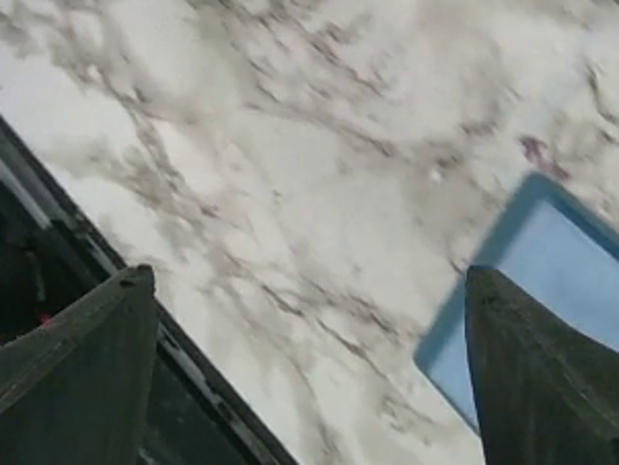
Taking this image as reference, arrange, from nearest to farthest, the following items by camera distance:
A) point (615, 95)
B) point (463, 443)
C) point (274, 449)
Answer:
point (615, 95)
point (463, 443)
point (274, 449)

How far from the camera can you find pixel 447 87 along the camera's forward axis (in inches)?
12.91

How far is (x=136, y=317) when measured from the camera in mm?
134

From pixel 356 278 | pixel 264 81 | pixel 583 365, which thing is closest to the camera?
pixel 583 365

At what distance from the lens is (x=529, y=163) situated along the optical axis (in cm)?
30.7

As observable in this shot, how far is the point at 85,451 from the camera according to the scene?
10.9 centimetres

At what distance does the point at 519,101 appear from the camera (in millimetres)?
306

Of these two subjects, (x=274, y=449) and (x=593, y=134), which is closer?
(x=593, y=134)

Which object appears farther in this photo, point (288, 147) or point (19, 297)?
point (19, 297)

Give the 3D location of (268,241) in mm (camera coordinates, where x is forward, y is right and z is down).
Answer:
(417, -21, 4)

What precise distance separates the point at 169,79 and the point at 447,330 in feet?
0.728

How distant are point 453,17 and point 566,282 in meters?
0.115

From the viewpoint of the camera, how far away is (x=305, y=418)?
16.36 inches

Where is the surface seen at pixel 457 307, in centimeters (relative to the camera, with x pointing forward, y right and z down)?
(33.5, 6.1, 3.1)

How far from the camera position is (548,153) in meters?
0.300

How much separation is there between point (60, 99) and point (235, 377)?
23.2cm

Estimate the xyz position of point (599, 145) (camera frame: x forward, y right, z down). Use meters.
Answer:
(0.285, 0.105, -0.032)

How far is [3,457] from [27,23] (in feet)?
1.762

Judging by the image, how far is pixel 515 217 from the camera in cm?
31.0

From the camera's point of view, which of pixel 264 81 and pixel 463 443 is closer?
pixel 463 443

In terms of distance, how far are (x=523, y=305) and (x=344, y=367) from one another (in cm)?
27.9

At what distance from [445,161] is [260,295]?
0.454ft

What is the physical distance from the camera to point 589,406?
8.2cm
